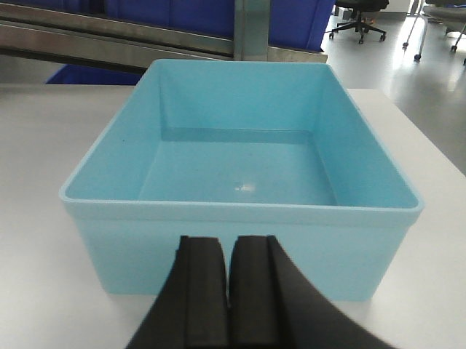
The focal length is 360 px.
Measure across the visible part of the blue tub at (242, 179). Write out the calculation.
Actual size ≈ 24.2 cm
Endpoints: (72, 174), (409, 184)
Size in pixels = √((409 - 72)² + (184 - 174)²) = 337 px
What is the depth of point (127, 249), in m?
0.27
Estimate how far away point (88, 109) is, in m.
0.59
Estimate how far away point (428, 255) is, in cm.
34.5
